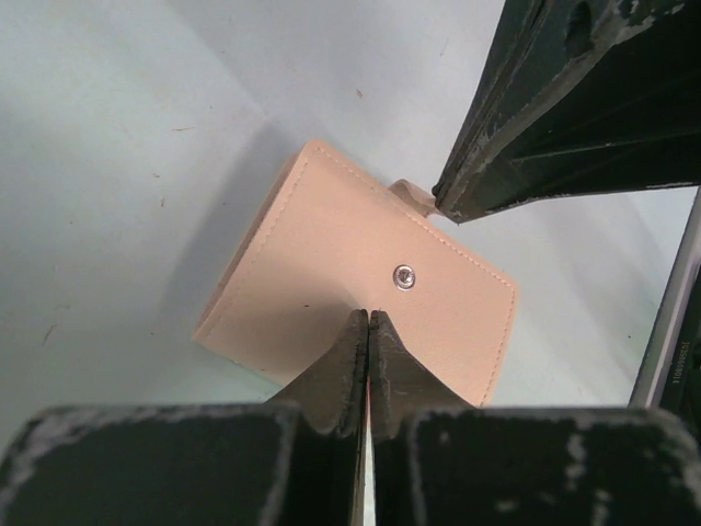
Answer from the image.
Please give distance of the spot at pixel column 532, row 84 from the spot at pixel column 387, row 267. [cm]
8.0
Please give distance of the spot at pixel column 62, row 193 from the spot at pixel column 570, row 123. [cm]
13.7
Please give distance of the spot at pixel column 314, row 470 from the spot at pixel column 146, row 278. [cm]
11.5
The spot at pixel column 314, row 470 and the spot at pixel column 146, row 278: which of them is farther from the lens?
spot at pixel column 146, row 278
